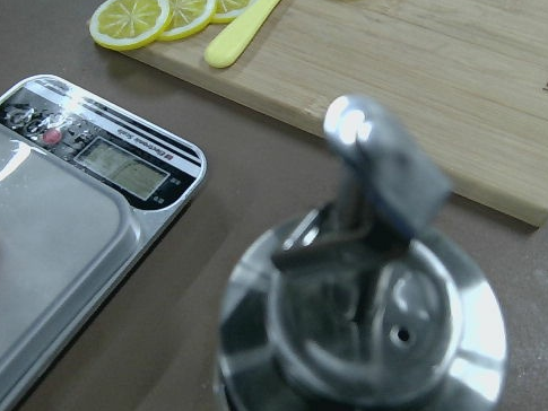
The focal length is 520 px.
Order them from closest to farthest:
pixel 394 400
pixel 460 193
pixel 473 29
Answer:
pixel 394 400
pixel 460 193
pixel 473 29

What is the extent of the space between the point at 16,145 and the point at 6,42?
0.483ft

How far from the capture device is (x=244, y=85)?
1.089 feet

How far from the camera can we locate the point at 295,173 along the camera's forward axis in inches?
12.28

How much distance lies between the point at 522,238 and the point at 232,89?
7.65 inches

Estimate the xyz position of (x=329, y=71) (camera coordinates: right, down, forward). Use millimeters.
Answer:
(36, -86, 335)

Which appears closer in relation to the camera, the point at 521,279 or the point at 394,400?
the point at 394,400

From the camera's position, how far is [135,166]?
0.294 meters

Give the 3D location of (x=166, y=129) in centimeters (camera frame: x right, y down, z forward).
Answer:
(-6.9, -4.9, 33.5)

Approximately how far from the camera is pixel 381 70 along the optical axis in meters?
0.334

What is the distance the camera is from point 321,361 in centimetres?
8.4

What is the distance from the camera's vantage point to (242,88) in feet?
1.090

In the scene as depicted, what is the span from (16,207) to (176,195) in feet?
0.259

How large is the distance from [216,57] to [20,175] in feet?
0.456

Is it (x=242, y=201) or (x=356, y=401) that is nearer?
(x=356, y=401)

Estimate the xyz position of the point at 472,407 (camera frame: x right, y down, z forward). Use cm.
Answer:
(3.2, 3.3, 8.5)

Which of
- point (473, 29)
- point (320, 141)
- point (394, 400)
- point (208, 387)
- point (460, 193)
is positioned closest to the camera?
point (394, 400)

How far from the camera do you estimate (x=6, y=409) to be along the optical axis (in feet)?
0.741

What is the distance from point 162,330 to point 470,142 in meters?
0.199

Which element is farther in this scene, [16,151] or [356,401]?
[16,151]

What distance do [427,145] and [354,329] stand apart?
23.3 cm

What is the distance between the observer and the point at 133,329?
26.4 centimetres

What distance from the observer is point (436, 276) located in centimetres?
8.9
